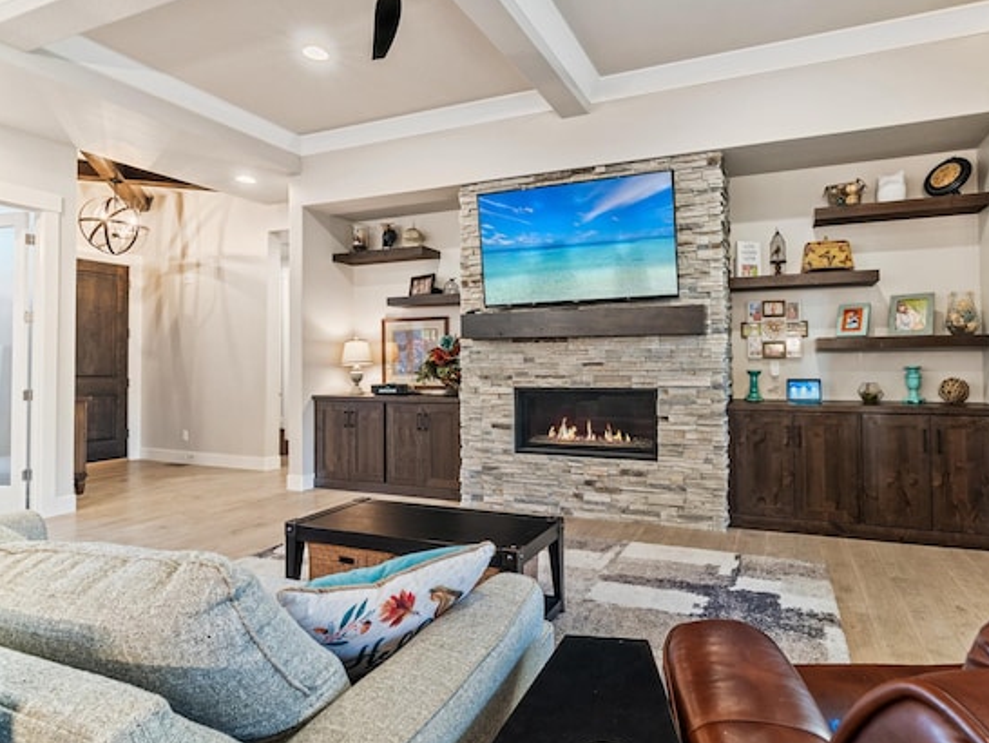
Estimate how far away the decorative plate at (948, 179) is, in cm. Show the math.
Opposite edges: (925, 176), (970, 176)
Physical span ~ 29.7 cm
Apparent span = 970 - 925 = 45 px
Focal length ~ 560 px
Depth = focal length * physical span / apparent span = 560 * 29.7 / 45 = 369.6 cm
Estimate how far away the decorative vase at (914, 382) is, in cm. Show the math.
Opposite edges: (913, 365), (914, 404)
Physical span ~ 26.1 cm
Apparent span = sqrt((914 - 913)**2 + (404 - 365)**2) = 39 px
Depth = focal length * physical span / apparent span = 560 * 26.1 / 39 = 374.8 cm
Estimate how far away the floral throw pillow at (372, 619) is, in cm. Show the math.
Opposite edges: (278, 602), (495, 551)
Physical span ~ 40.9 cm
Apparent span = sqrt((495 - 278)**2 + (602 - 551)**2) = 223 px
Depth = focal length * physical span / apparent span = 560 * 40.9 / 223 = 102.7 cm
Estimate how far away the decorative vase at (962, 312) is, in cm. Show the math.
Opposite edges: (962, 292), (962, 334)
Physical span ~ 27.0 cm
Apparent span = 334 - 292 = 42 px
Depth = focal length * physical span / apparent span = 560 * 27.0 / 42 = 360.0 cm
